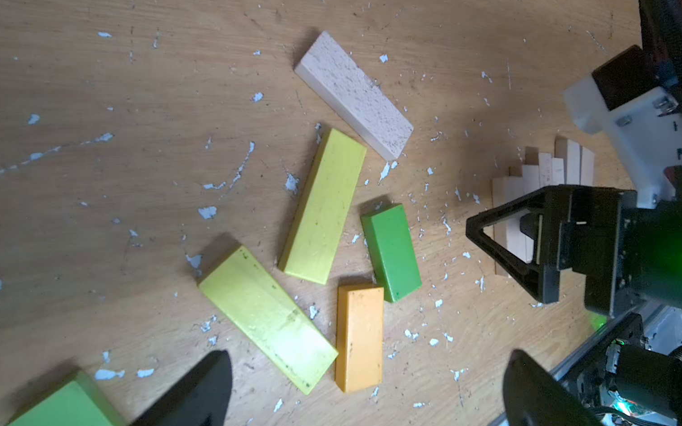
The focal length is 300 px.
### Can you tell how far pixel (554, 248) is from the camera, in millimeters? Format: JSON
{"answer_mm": 165}

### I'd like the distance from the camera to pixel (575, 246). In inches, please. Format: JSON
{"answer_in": 6.6}

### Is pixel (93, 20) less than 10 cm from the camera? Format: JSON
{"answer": false}

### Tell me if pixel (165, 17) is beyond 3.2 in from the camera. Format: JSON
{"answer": true}

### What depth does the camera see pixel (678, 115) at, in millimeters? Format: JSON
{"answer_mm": 150}

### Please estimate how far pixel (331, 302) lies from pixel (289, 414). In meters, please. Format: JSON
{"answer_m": 0.066}

